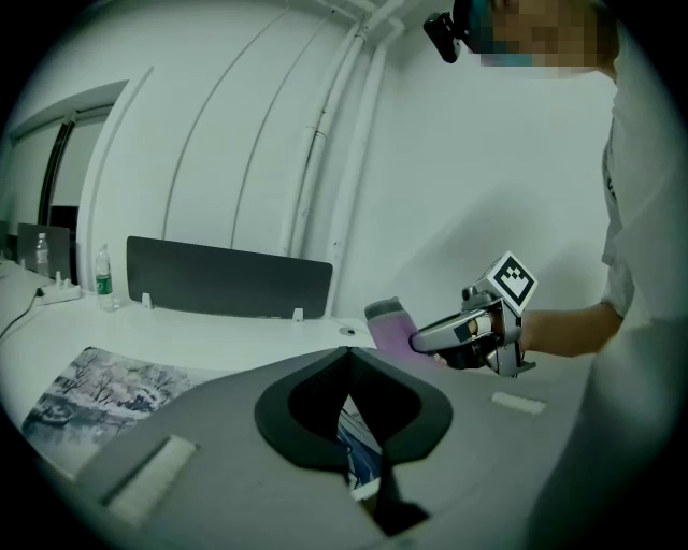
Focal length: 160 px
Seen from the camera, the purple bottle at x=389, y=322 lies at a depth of 8.2 inches.
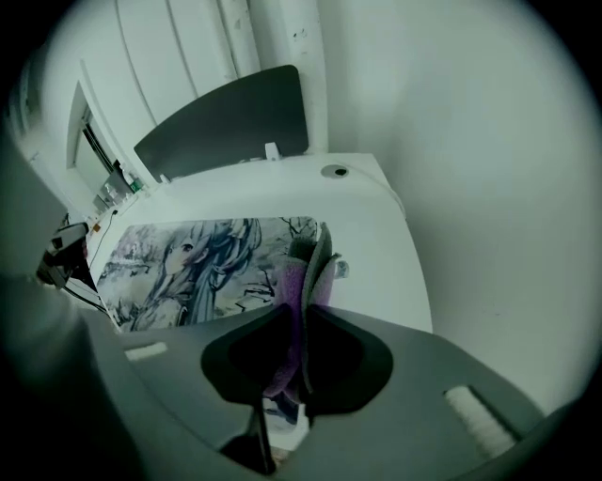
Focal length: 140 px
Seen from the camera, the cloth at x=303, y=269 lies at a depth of 4.2 inches.
